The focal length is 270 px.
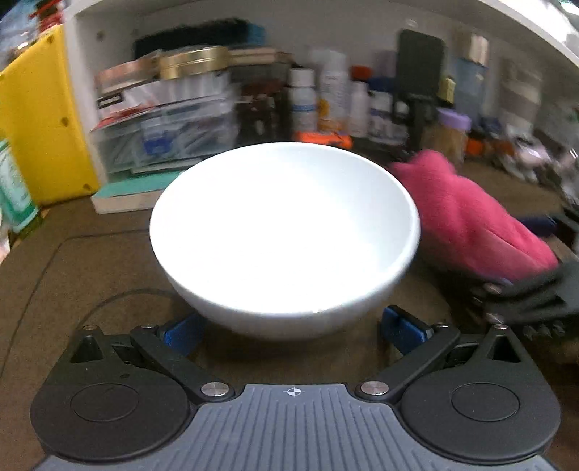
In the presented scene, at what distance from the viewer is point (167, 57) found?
18.7cm

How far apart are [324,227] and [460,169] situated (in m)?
0.26

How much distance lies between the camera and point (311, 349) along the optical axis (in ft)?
0.45

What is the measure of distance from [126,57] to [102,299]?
0.32 meters

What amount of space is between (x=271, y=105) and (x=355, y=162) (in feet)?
0.50

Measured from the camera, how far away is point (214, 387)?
6.2 cm

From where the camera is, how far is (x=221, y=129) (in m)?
0.24

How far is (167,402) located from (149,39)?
0.41 metres

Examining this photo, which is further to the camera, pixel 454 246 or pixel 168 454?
pixel 454 246

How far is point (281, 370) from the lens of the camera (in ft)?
0.42

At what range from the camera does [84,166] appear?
23.0cm

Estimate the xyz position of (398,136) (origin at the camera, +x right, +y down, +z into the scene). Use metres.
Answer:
(0.136, -0.143, 0.316)

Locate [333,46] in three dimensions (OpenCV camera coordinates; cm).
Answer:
(5.7, -29.4, 31.8)

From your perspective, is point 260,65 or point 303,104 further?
point 303,104

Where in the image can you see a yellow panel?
(39, 116)

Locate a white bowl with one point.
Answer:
(285,232)

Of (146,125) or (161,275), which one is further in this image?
(146,125)

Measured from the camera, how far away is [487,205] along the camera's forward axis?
5.28 inches

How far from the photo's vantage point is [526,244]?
124 mm
